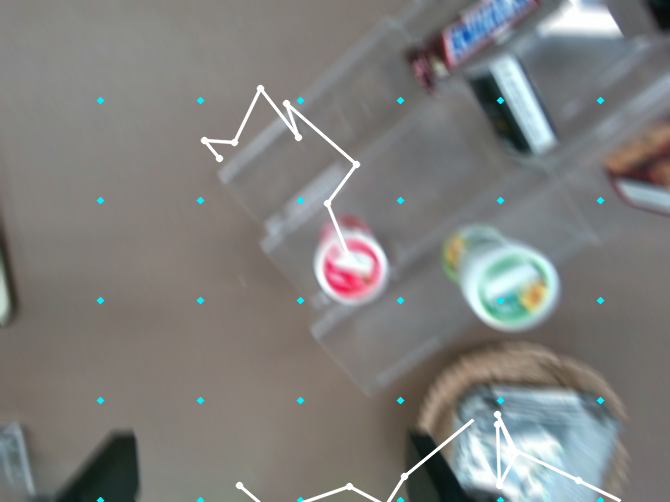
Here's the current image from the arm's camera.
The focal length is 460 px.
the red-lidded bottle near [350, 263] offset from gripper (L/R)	Right by 46mm.
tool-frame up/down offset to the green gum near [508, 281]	Up by 33mm.
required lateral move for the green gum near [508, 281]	Right.
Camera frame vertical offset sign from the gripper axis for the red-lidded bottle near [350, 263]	Up.
